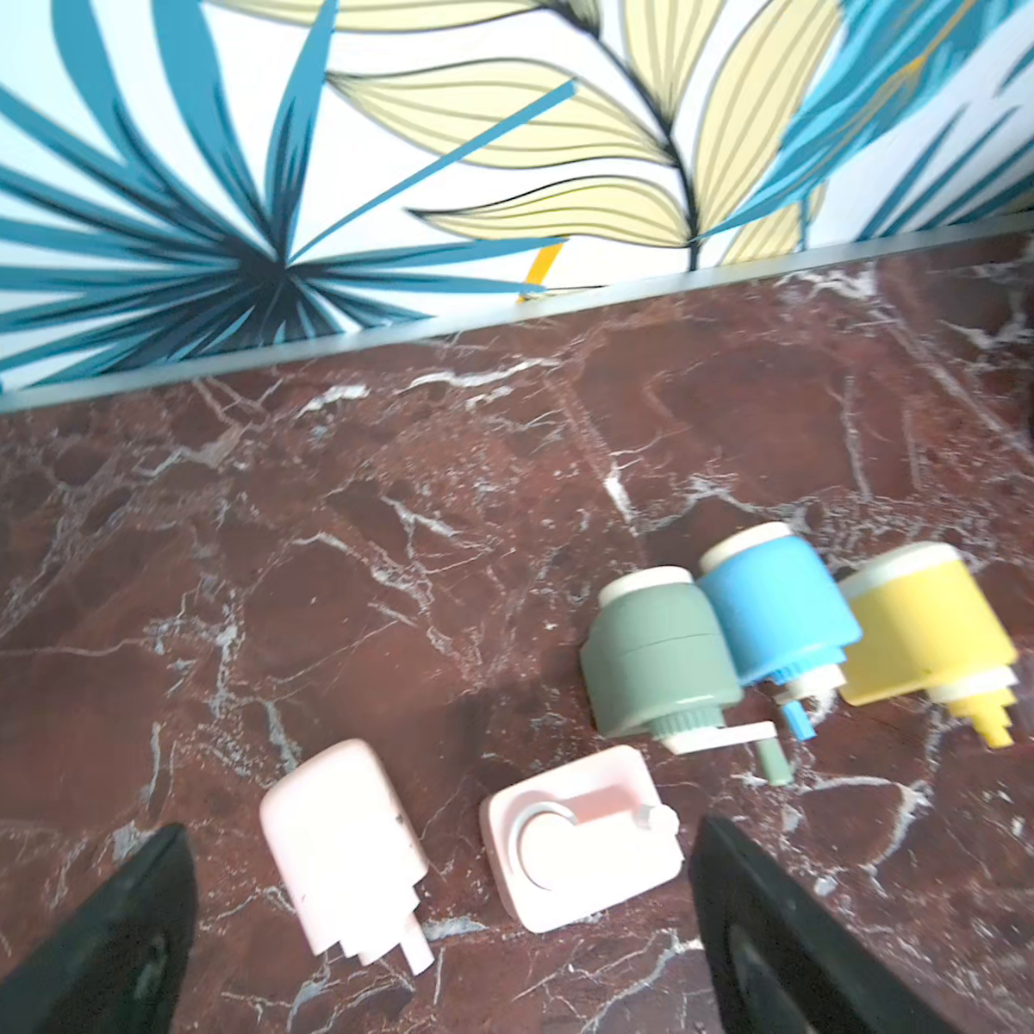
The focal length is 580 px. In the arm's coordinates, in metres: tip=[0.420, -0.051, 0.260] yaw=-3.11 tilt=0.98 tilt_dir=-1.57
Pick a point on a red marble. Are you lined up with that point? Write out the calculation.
Red marble: pixel (241, 569)
Spot straight below the gripper: (426, 850)
Error right in the image ≈ -0.121 m
Error up in the image ≈ 0.152 m
Image right, in the arm's axes = (cos(yaw), sin(yaw)) = (cos(-3.11), sin(-3.11)) = (-1.000, -0.032)
Image up, in the arm's axes = (-sin(yaw), cos(yaw)) = (0.032, -1.000)
Move = error right × image right + error up × image up = -0.121 × (-1.000, -0.032) + 0.152 × (0.032, -1.000) = (0.126, -0.148) m
New position = tip + move = (0.420, -0.051) + (0.126, -0.148) = (0.546, -0.199) m
Length of the move = √(0.126² + (-0.148)²) = 0.194 m
Lined up (within 0.02 m)? 0.194 ≥ 0.02, so no
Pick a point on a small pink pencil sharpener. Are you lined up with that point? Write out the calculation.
Small pink pencil sharpener: pixel (580, 827)
Spot straight below the gripper: (426, 850)
Error right in the image ≈ 0.066 m
Error up in the image ≈ 0.008 m
Image right, in the arm's axes = (cos(yaw), sin(yaw)) = (cos(-3.11), sin(-3.11)) = (-1.000, -0.032)
Image up, in the arm's axes = (-sin(yaw), cos(yaw)) = (0.032, -1.000)
Move = error right × image right + error up × image up = 0.066 × (-1.000, -0.032) + 0.008 × (0.032, -1.000) = (-0.066, -0.010) m
New position = tip + move = (0.420, -0.051) + (-0.066, -0.010) = (0.354, -0.061) m
Length of the move = √((-0.066)² + (-0.010)²) = 0.067 m
Lined up (within 0.02 m)? 0.067 ≥ 0.02, so no
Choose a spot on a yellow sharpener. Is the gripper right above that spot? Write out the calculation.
Yellow sharpener: pixel (937, 644)
Spot straight below the gripper: (426, 850)
Error right in the image ≈ 0.251 m
Error up in the image ≈ 0.083 m
Image right, in the arm's axes = (cos(yaw), sin(yaw)) = (cos(-3.11), sin(-3.11)) = (-1.000, -0.032)
Image up, in the arm's axes = (-sin(yaw), cos(yaw)) = (0.032, -1.000)
Move = error right × image right + error up × image up = 0.251 × (-1.000, -0.032) + 0.083 × (0.032, -1.000) = (-0.248, -0.091) m
New position = tip + move = (0.420, -0.051) + (-0.248, -0.091) = (0.172, -0.142) m
Length of the move = √((-0.248)² + (-0.091)²) = 0.264 m
Lined up (within 0.02 m)? 0.264 ≥ 0.02, so no
